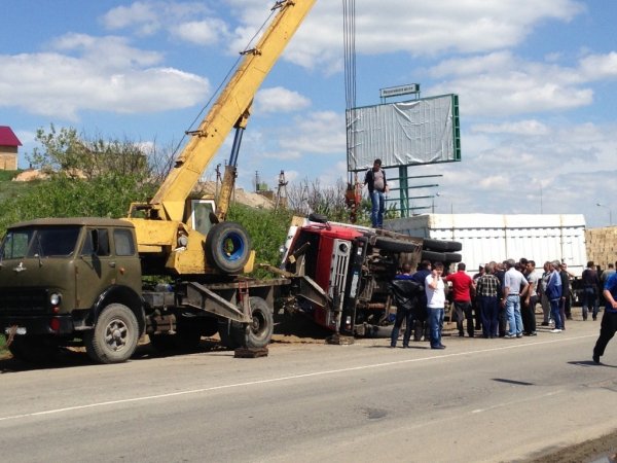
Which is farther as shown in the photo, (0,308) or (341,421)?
(0,308)

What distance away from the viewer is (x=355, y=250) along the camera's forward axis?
1972 centimetres

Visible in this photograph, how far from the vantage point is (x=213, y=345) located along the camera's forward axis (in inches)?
786

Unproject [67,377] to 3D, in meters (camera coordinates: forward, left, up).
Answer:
(13.68, 3.65, -2.21)

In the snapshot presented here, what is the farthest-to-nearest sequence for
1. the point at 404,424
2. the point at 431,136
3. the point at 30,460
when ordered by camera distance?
the point at 431,136, the point at 404,424, the point at 30,460

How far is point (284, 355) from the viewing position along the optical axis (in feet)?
55.7

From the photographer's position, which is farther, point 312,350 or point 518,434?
point 312,350

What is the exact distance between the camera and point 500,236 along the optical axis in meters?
27.1

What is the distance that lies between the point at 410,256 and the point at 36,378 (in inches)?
397

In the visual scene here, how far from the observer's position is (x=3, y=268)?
49.5 feet

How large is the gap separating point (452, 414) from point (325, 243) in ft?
33.2

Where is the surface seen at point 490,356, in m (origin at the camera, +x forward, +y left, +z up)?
(16.12, -3.24, -2.23)

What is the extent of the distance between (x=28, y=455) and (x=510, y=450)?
14.2 ft

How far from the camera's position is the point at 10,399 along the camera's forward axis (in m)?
11.3

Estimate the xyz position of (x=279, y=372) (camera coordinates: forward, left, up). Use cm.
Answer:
(1378, 45, -216)

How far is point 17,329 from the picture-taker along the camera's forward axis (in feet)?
48.6

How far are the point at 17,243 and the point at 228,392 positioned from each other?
5.72m

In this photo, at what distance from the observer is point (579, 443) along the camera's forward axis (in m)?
8.62

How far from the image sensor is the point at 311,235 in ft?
66.7

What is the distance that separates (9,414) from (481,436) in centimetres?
518

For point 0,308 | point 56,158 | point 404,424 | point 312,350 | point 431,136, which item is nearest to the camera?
point 404,424

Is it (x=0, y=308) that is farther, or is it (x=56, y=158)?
(x=56, y=158)

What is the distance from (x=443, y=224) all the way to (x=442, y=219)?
0.15 metres
